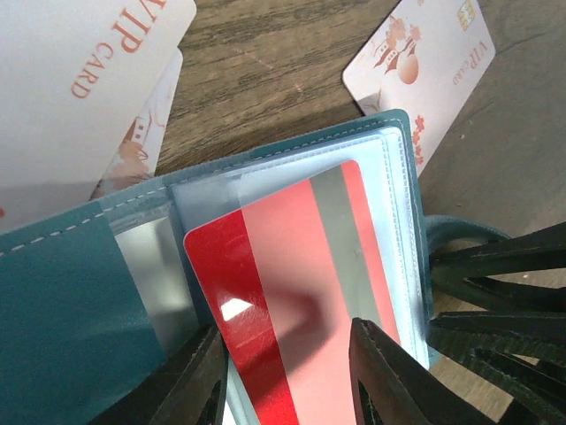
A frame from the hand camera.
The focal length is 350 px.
If you tore the picture into two strips with a vertical tear separating the white VIP card at x=421, y=65 from the red VIP card at x=287, y=266, which strip would the red VIP card at x=287, y=266 be on, the right or left strip?
Left
If a scanner swept across the photo starting from its right edge, which would it reach first, the red VIP card at x=287, y=266 or the white VIP card at x=421, y=65?
The white VIP card
